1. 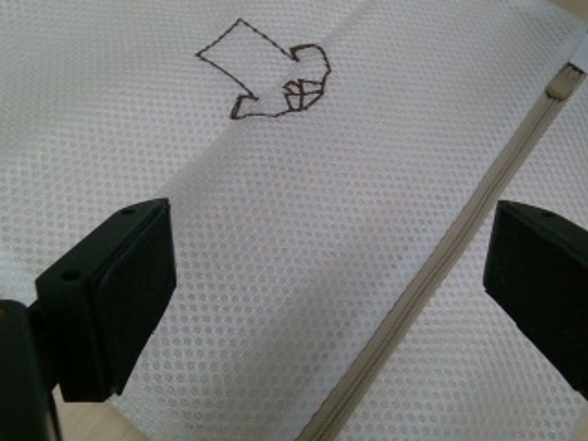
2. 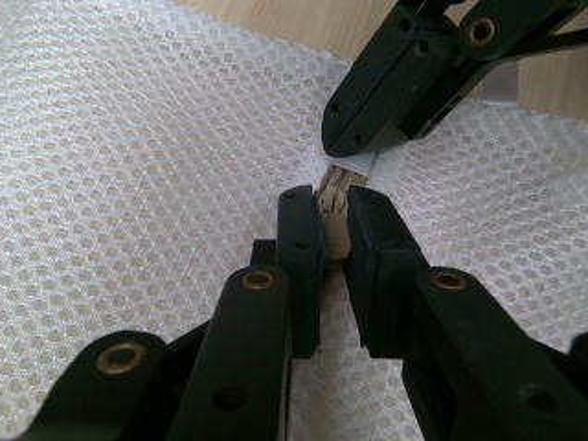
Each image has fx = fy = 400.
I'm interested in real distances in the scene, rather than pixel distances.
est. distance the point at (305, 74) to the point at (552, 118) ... 8.5 cm
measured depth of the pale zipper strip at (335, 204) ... 10.6 cm
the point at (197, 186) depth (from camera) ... 11.9 cm
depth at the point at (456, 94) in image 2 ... 8.9 cm
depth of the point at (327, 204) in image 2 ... 10.6 cm
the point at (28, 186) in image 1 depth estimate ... 17.9 cm
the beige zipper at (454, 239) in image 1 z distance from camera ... 18.3 cm
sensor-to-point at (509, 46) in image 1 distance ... 22.7 cm
